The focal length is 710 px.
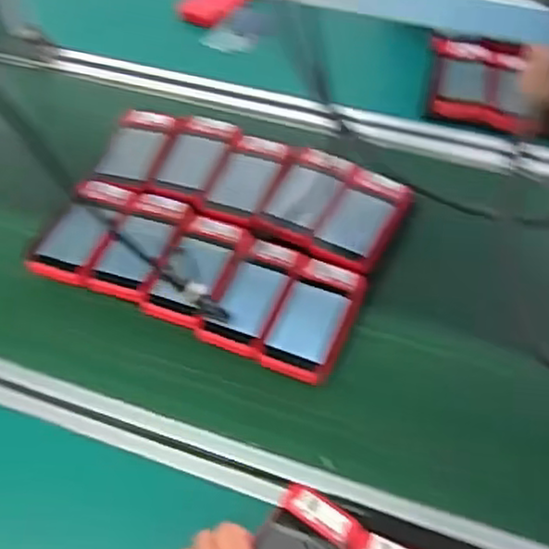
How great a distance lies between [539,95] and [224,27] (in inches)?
16.63

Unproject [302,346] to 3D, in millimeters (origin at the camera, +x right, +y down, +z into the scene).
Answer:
(25, 65, 644)

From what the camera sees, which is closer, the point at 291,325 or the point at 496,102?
the point at 291,325

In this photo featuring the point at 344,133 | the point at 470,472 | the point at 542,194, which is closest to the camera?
the point at 470,472

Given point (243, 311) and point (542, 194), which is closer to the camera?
point (243, 311)

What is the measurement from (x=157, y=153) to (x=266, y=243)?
0.624 ft

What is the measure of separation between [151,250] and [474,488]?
382 mm

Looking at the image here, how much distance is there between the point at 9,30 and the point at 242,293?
535mm

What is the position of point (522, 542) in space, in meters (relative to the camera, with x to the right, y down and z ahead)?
(0.191, 0.206, 0.553)

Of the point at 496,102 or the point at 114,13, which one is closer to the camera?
the point at 496,102

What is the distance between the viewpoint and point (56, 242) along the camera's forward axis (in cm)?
72.5

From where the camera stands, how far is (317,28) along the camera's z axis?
915mm

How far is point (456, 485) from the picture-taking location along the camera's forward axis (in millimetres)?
652

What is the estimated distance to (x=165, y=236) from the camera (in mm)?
733

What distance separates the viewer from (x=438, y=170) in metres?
0.870

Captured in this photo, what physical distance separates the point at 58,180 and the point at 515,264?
1.852ft

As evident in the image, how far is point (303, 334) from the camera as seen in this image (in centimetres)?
65.2

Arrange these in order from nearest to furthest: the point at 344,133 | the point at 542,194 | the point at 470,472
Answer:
1. the point at 470,472
2. the point at 542,194
3. the point at 344,133

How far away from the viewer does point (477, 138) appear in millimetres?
845

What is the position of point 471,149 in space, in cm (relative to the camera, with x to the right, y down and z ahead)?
(23.7, -15.0, 84.9)

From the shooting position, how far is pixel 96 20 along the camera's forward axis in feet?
3.146

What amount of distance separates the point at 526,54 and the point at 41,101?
1.970ft

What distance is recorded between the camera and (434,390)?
0.658 meters
